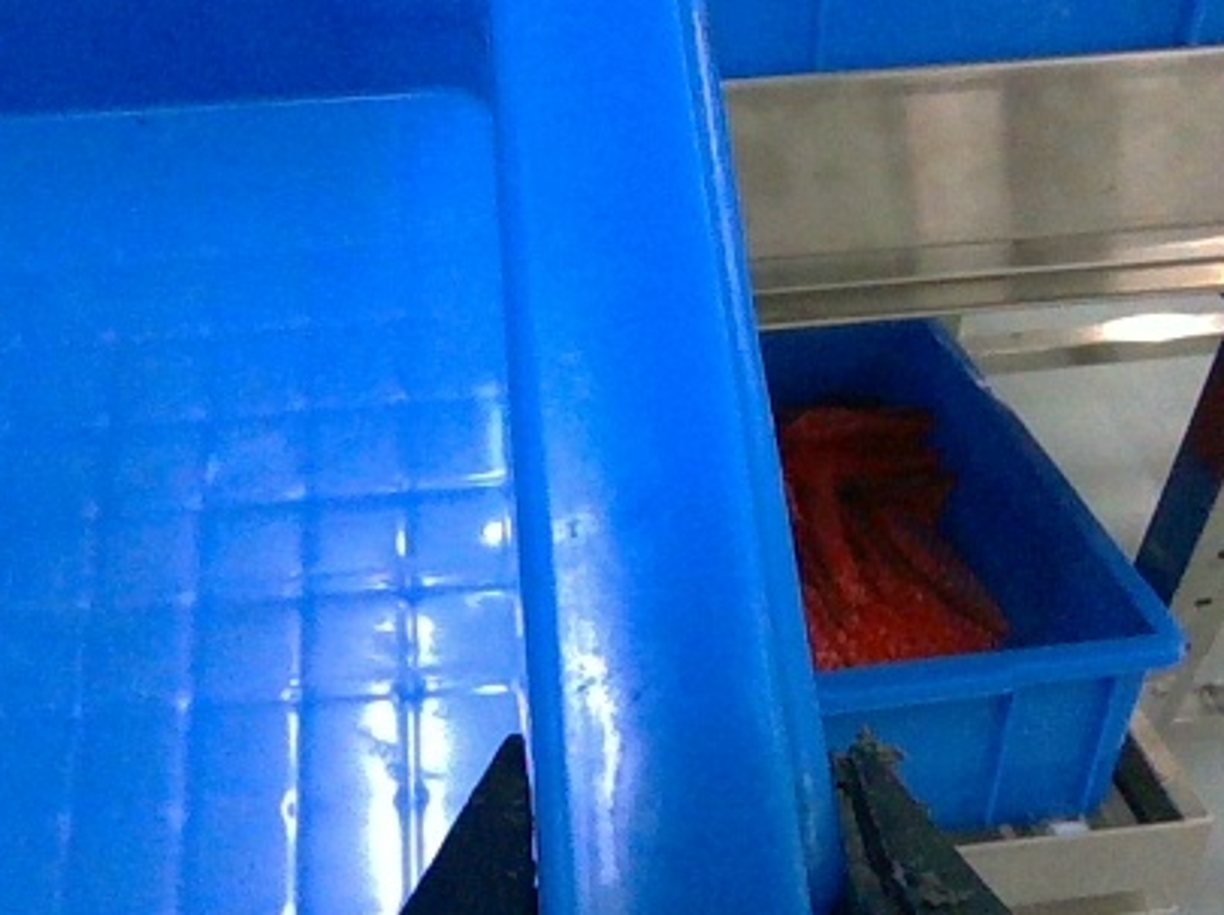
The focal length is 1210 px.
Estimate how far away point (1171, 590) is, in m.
0.882
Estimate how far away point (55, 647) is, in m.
0.244
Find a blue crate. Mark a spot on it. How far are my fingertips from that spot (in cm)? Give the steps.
Where the fingertips would meet: pixel (671, 760), depth ≈ 10.1 cm
Blue crate: pixel (1007, 735), depth ≈ 81.0 cm
Ahead = object depth - fingertip depth = 81.0 - 10.1 = 70.9 cm
Right of the fingertips ≈ 28.9 cm
Down from the fingertips ≈ 14.4 cm
Total distance = √(ahead² + right² + down²) = √(70.9² + 28.9² + 14.4²) = 77.9 cm
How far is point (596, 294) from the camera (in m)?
0.088
